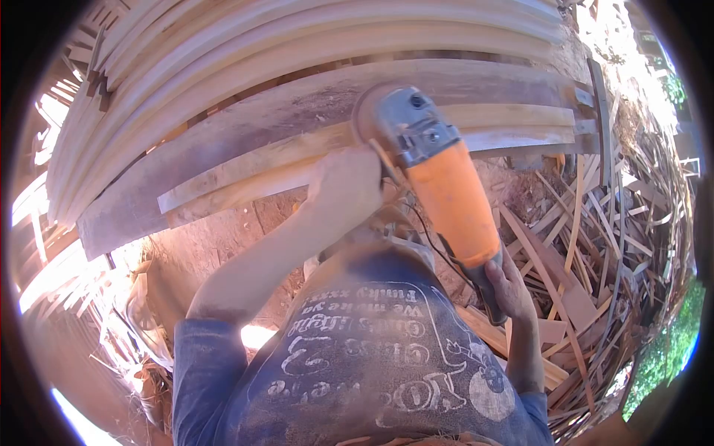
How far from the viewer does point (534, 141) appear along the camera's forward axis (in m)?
0.372

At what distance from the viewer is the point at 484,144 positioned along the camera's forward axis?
1.225 ft

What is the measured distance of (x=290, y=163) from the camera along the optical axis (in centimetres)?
37.0

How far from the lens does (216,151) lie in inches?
15.47

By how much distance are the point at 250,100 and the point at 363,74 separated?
23.2cm

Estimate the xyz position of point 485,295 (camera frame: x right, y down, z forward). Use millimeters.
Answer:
(190, 102, 310)

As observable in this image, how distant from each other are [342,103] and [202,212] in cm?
36.6

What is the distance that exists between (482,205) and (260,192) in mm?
363

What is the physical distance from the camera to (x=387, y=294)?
10.78 inches

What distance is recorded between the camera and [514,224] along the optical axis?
1297mm

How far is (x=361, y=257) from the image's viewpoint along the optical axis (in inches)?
14.24

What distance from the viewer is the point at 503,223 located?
1.343 meters

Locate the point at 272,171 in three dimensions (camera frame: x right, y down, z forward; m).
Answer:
(-0.161, -0.103, 0.373)

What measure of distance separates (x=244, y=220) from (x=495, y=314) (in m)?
1.383

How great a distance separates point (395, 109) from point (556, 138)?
43.7 centimetres

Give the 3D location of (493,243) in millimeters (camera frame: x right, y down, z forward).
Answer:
(178, 18, 279)

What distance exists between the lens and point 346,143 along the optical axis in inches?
14.26
